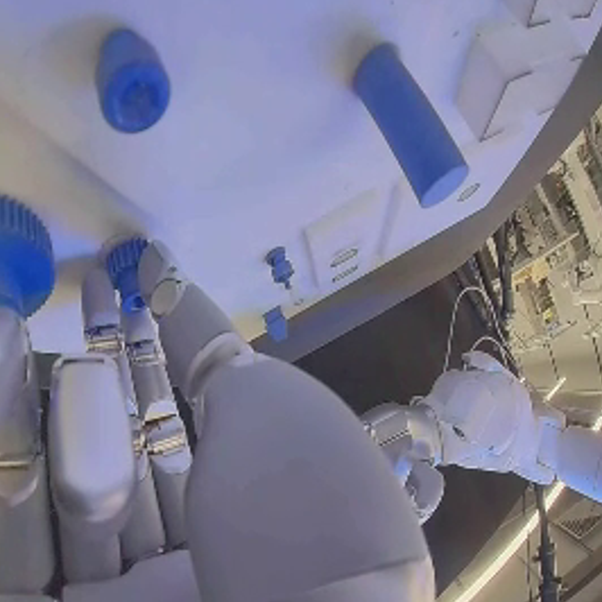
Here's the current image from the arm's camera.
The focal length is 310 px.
* **depth separation the surface at (284, 66) to the surface at (401, 195) (centimetres):** 13
* **the surface at (299, 193) range from camera (centimetres):** 15
* **the round blue peg @ (130, 78) distance from viewpoint (centimetres):** 5
* **the surface at (53, 211) depth from viewpoint (centimetres):** 8
* **distance the round blue peg @ (130, 78) to the surface at (96, 265) (centimetres):** 9
* **the surface at (96, 265) observed depth (centimetres):** 11
* **the surface at (422, 234) distance from viewpoint (centimetres):** 31
